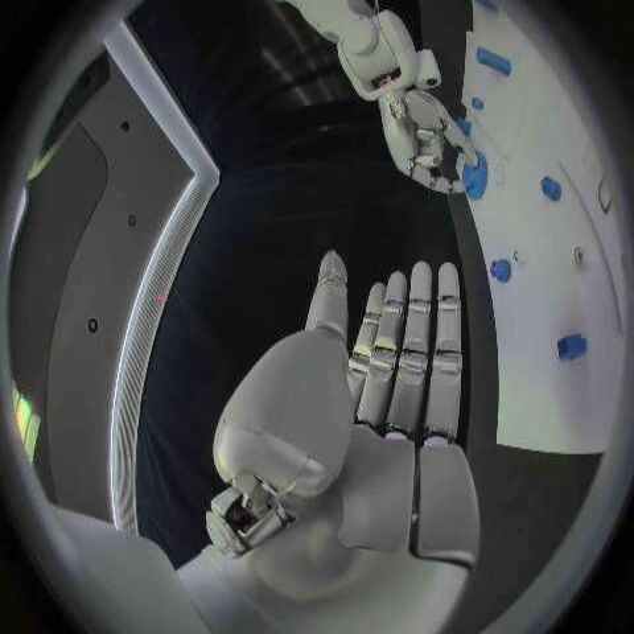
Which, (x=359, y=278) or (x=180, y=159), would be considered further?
(x=180, y=159)

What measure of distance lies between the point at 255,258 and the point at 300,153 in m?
0.724

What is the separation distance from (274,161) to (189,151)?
80.4cm

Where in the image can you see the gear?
(474, 176)

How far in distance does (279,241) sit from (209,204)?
97.4 centimetres

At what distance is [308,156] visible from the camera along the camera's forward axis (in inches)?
40.71

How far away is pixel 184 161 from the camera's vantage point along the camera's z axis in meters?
1.043

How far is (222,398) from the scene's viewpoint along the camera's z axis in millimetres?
725

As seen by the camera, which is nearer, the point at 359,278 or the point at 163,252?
the point at 359,278

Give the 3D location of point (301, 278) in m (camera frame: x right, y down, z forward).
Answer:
(-0.081, -0.134, 0.775)

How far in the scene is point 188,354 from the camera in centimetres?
85.7

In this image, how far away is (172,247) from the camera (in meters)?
1.102

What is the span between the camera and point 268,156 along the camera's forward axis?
1155 mm

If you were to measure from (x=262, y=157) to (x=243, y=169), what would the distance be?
203 millimetres

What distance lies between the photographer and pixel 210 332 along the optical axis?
84.8cm

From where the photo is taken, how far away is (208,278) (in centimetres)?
97.4

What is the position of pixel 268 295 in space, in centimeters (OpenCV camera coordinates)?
(-23.6, -7.8, 80.0)
